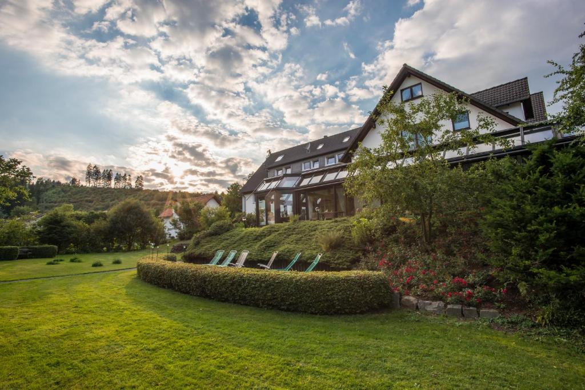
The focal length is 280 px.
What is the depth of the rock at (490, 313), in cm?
544.5
